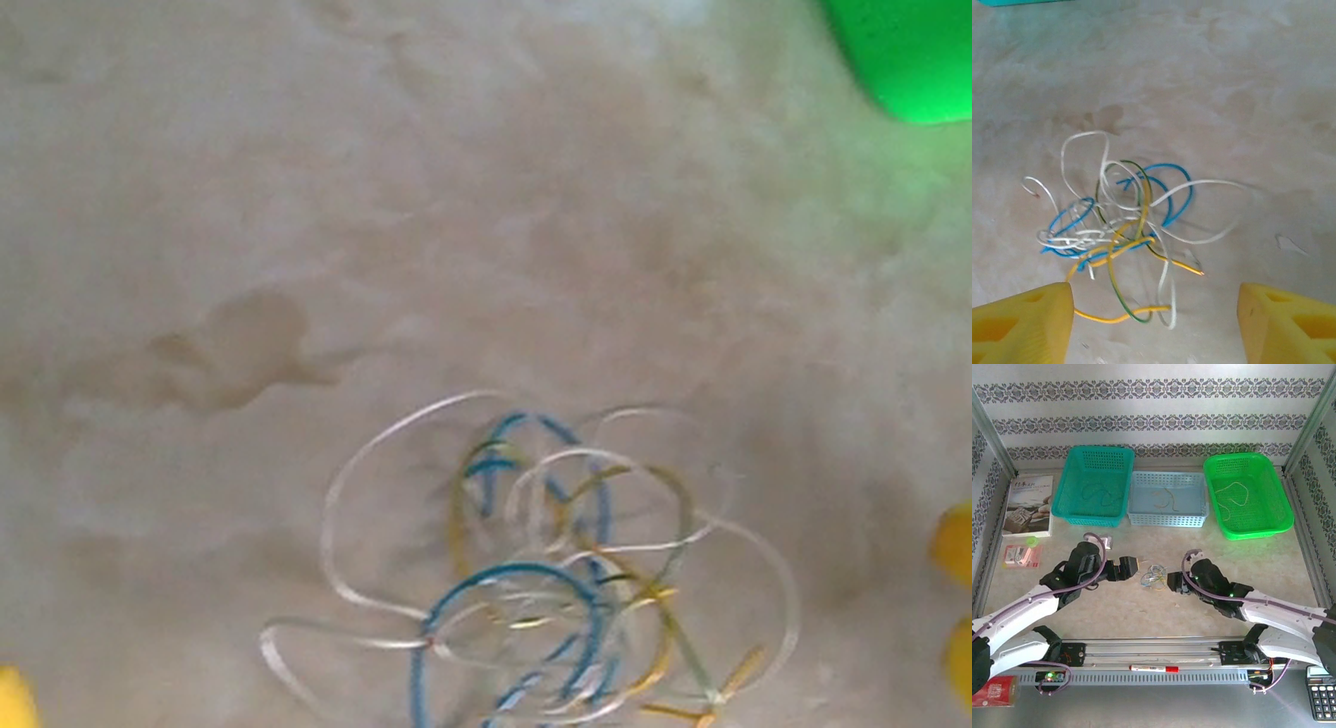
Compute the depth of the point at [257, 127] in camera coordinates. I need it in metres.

In camera coordinates, the point at [257, 127] has a depth of 0.244 m.

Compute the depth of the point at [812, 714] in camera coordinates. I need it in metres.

In camera coordinates, the point at [812, 714] has a depth of 0.291 m.

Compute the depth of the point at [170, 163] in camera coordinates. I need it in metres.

In camera coordinates, the point at [170, 163] has a depth of 0.228 m.

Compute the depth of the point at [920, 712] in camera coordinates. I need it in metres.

In camera coordinates, the point at [920, 712] has a depth of 0.320 m.

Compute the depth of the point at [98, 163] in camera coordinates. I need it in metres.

In camera coordinates, the point at [98, 163] has a depth of 0.218 m.

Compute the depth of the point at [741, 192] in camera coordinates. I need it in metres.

In camera coordinates, the point at [741, 192] has a depth of 0.352 m.

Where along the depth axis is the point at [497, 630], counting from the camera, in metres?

The point at [497, 630] sits 0.238 m from the camera.

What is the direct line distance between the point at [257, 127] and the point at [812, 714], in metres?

The straight-line distance between the point at [257, 127] and the point at [812, 714] is 0.240 m.

